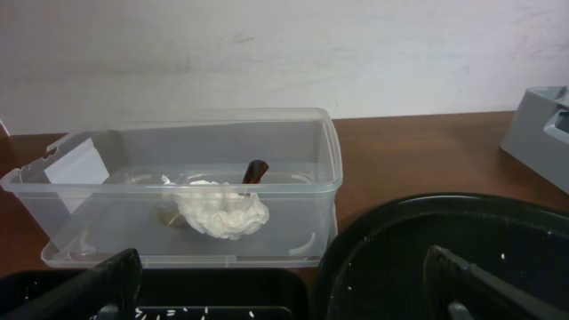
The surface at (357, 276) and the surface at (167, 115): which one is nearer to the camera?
the surface at (357, 276)

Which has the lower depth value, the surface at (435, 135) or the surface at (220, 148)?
the surface at (220, 148)

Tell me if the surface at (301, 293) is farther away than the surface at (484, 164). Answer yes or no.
no

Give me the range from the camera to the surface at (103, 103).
about 592 mm

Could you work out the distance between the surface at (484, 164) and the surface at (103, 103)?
about 717 mm

